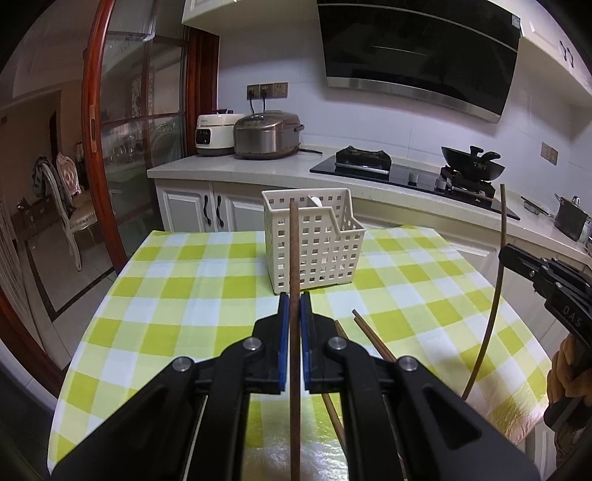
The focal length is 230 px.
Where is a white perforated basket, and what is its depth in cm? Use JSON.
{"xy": [332, 236], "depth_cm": 32.7}
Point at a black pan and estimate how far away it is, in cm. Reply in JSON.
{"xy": [476, 167], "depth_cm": 60.4}
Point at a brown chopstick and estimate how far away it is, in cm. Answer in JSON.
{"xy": [295, 224], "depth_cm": 16.6}
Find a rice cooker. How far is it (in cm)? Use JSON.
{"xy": [214, 132], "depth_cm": 97.0}
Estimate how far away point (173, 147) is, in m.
1.189
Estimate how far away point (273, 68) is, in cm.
100.7
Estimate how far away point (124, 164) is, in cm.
86.9
